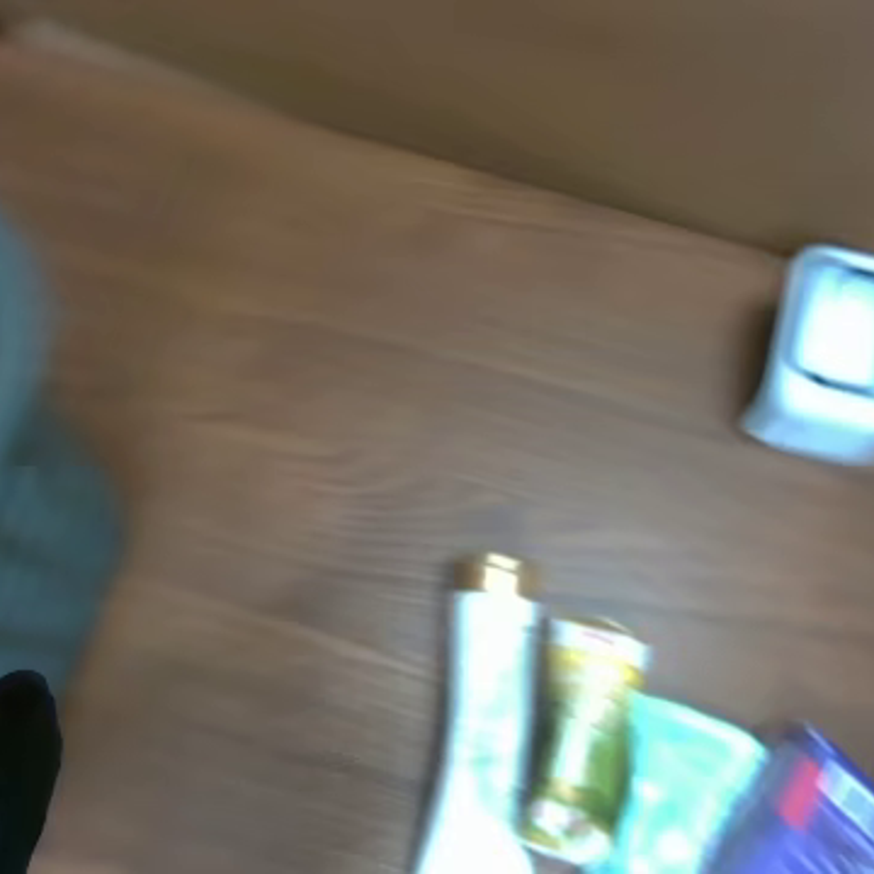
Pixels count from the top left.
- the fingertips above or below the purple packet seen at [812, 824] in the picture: Above.
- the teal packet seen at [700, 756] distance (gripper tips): 443mm.
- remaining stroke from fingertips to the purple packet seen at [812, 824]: 235mm.
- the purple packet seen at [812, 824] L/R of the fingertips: Right.
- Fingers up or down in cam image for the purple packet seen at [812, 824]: Down.
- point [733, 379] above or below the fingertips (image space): Above.
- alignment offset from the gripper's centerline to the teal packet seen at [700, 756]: 149mm right / 313mm down.
